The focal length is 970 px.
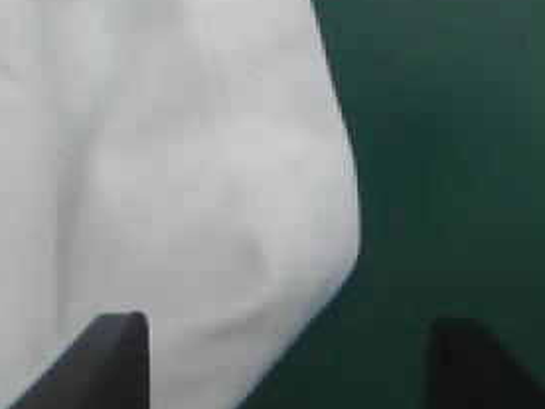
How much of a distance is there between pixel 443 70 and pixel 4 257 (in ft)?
0.307

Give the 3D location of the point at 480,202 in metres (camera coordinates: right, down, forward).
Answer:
(0.041, 0.000, 0.195)

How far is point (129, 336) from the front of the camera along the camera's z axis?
0.111 m

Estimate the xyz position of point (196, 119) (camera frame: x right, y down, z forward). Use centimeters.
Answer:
(-1.5, -1.6, 18.6)

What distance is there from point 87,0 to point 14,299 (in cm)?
6.1

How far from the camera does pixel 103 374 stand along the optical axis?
10.1 cm

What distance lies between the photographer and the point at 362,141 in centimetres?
19.1

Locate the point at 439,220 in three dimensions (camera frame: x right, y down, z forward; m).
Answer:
(0.033, 0.003, 0.196)

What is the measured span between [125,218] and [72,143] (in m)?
0.018

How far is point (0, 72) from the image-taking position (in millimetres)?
186

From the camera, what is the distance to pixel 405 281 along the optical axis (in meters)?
0.199

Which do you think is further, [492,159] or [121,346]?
[492,159]

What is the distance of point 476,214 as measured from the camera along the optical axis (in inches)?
7.68

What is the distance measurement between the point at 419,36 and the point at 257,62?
32 mm

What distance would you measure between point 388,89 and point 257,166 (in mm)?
30

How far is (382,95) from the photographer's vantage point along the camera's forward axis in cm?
18.9

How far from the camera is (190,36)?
182 mm

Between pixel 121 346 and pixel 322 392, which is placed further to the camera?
pixel 322 392

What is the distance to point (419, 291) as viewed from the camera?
200 millimetres
